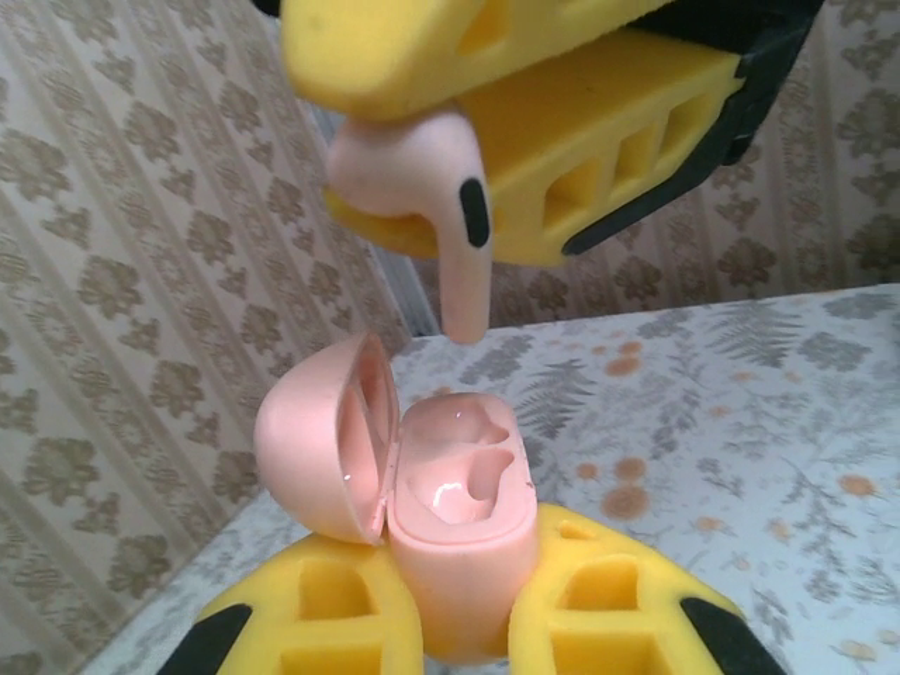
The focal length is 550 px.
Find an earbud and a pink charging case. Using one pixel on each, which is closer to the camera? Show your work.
Earbud: pixel (419, 168), depth ≈ 5.4 cm
Pink charging case: pixel (439, 478), depth ≈ 8.0 cm
Comparison: 5.4 < 8.0
Closer: earbud
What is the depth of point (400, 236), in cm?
6.5
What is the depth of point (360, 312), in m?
0.91
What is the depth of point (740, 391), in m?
0.52
